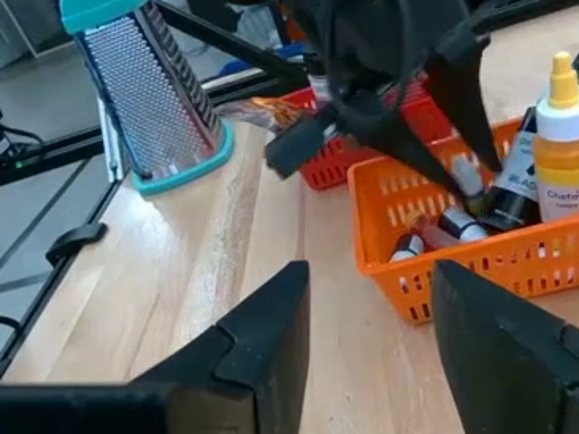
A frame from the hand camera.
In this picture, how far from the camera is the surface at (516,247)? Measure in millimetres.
Maybe 242 millimetres.

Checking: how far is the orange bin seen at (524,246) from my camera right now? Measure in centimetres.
The camera is 24.1 centimetres from the orange bin seen at (524,246).

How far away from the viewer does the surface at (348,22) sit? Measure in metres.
The surface at (348,22) sits about 0.244 metres away.

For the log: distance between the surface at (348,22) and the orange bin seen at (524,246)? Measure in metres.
About 0.138 metres, straight-line.

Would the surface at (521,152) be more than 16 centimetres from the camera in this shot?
yes

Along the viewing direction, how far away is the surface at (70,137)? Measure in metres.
It's about 0.791 metres away.

